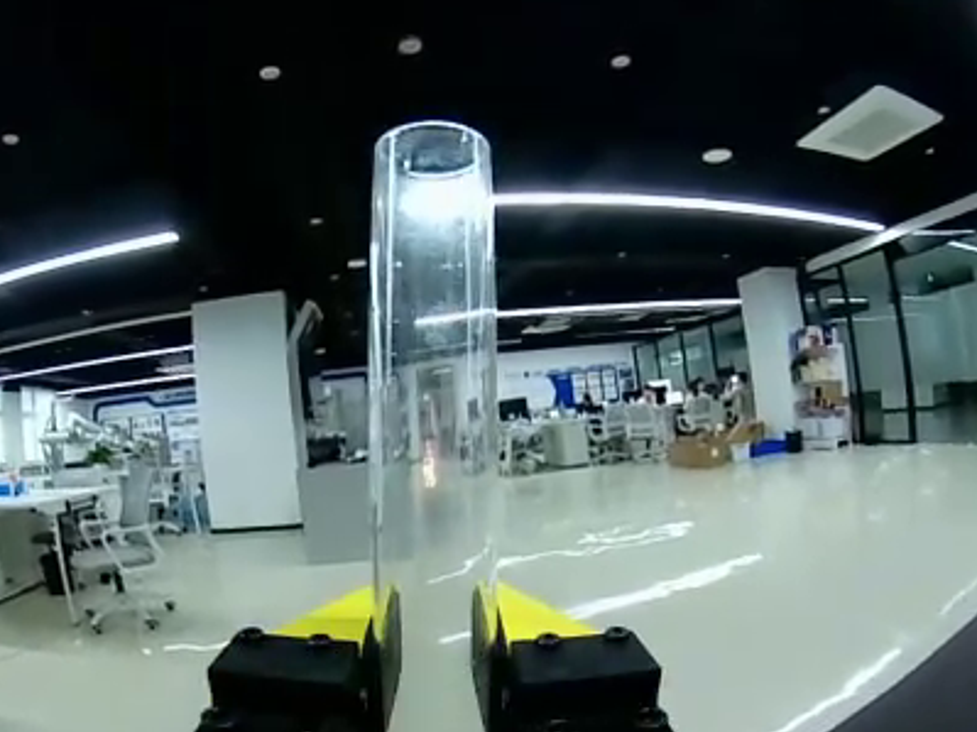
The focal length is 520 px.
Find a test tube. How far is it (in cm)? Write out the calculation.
Pixel: (429, 253)
Opposite edges: (375, 555), (493, 555)
Apparent size = 493 − 375 = 118 px
Actual size ≈ 2.1 cm
Depth = focal length × actual size ÷ apparent size = 520 × 2.1 ÷ 118 = 9.3 cm
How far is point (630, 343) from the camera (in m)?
5.918
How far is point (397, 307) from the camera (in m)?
0.091
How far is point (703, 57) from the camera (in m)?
2.130
